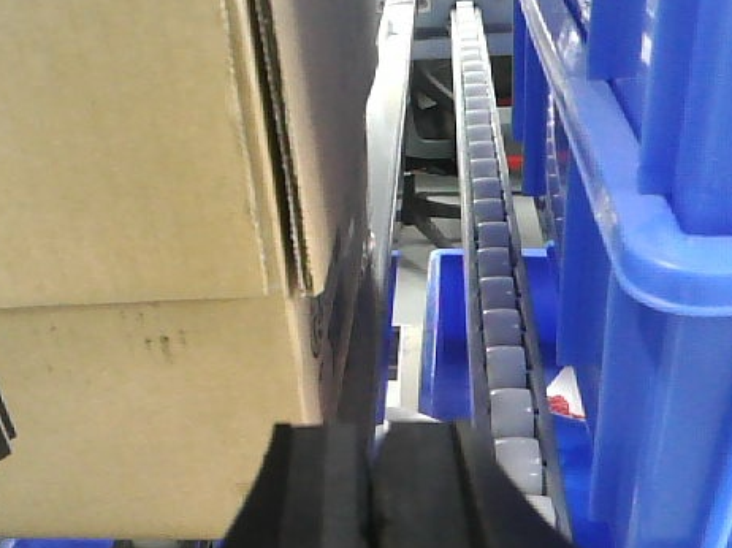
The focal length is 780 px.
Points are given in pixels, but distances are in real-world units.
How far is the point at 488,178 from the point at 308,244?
1.471ft

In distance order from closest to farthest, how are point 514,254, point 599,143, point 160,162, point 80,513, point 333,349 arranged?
point 160,162
point 599,143
point 80,513
point 333,349
point 514,254

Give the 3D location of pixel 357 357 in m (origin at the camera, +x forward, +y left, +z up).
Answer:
(0.420, 0.005, -0.045)

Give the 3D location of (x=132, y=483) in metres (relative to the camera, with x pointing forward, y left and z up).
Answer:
(0.312, 0.093, -0.083)

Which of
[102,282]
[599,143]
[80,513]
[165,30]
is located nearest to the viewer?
[165,30]

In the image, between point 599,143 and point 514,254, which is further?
point 514,254

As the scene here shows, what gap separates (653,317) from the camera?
25.5 cm

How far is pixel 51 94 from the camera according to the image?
212 millimetres

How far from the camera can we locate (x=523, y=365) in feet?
1.54

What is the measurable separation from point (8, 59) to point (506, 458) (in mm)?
296

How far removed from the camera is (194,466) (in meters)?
0.30

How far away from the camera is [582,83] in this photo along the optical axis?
1.080ft

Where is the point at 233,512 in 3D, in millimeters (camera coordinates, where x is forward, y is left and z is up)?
(319, 54, -97)

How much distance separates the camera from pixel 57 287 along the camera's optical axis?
0.25 metres

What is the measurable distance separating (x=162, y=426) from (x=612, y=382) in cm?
17.0

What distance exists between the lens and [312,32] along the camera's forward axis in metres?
0.26

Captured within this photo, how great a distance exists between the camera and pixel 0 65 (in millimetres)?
208

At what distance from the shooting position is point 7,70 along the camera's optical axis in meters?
0.21

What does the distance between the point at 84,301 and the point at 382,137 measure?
0.44 m

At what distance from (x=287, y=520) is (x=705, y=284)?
0.538 feet

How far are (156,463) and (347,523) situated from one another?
23.7 cm

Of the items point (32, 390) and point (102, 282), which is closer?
point (102, 282)

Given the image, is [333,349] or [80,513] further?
[333,349]
